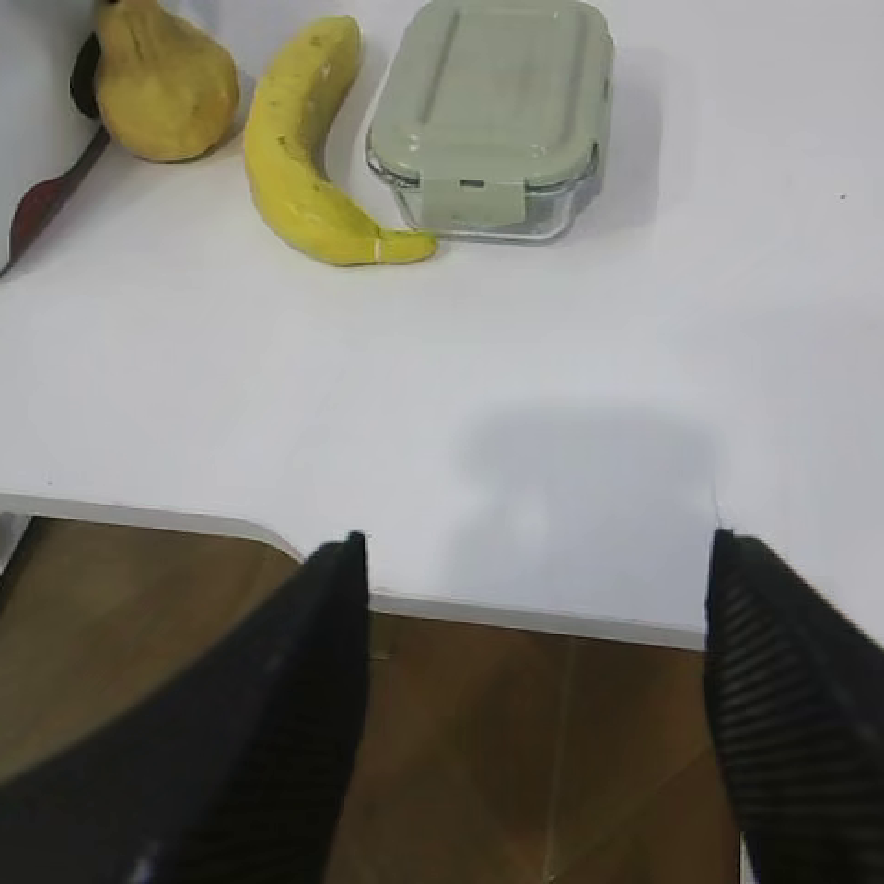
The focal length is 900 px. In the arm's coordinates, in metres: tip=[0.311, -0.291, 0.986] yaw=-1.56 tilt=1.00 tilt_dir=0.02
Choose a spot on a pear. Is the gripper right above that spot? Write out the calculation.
Pear: pixel (162, 83)
Going straight down, the gripper lands at: (538, 832)
Offset right in the image ≈ -0.177 m
Offset up in the image ≈ 0.335 m
Image right, in the arm's axes = (cos(yaw), sin(yaw)) = (cos(-1.56), sin(-1.56)) = (0.011, -1.000)
Image up, in the arm's axes = (-sin(yaw), cos(yaw)) = (1.000, 0.011)
Move = offset right × image right + offset up × image up = -0.177 × (0.011, -1.000) + 0.335 × (1.000, 0.011) = (0.333, 0.181) m
Target = tip + move = (0.311, -0.291) + (0.333, 0.181) = (0.644, -0.110) m
Length of the move = √(0.333² + 0.181²) = 0.379 m
Lined up (within 0.02 m)? 0.379 ≥ 0.02, so no
